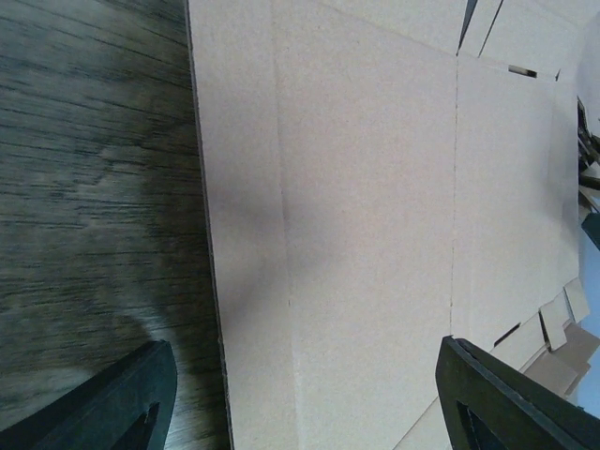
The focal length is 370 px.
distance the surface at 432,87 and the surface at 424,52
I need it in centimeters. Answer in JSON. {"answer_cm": 1.7}
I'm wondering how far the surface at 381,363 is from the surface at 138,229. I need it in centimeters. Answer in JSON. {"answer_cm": 12.1}
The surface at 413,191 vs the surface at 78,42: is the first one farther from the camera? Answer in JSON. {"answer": true}
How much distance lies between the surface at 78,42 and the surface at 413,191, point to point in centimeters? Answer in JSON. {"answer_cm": 14.0}
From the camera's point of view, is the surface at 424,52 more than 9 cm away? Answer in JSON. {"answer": true}
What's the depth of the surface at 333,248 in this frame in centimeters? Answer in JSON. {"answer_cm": 13.7}
